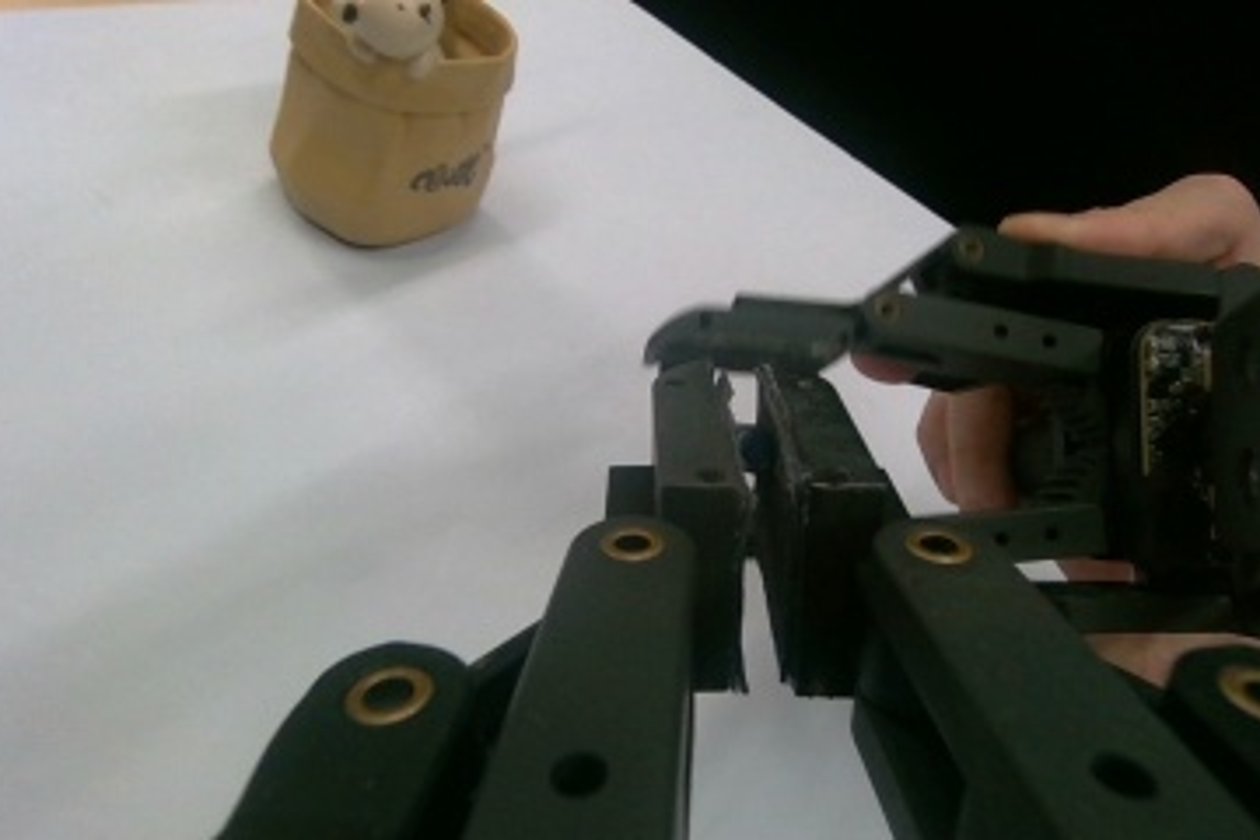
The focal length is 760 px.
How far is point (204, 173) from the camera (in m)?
0.290
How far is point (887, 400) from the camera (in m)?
0.351
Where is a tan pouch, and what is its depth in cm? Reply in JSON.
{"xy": [386, 134], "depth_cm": 26.1}
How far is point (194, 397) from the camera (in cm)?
22.8
